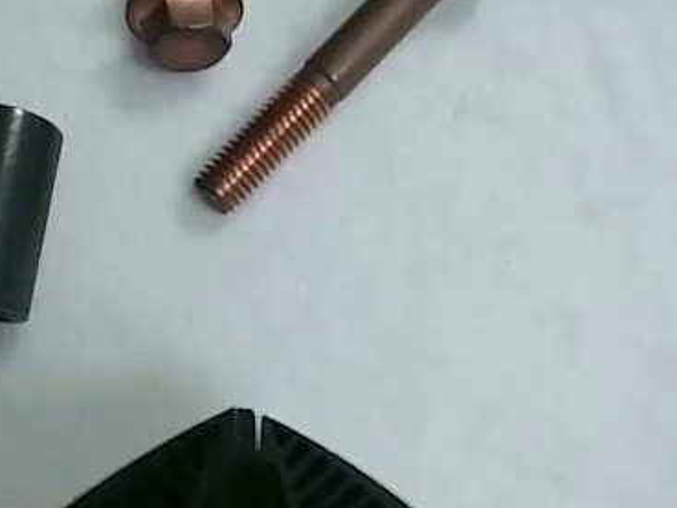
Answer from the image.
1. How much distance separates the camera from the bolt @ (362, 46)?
5.7 inches
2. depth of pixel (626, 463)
5.6 inches
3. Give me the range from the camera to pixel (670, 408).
5.7 inches
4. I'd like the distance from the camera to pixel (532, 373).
5.7 inches
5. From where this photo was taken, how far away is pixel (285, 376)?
5.5 inches
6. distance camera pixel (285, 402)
5.5 inches
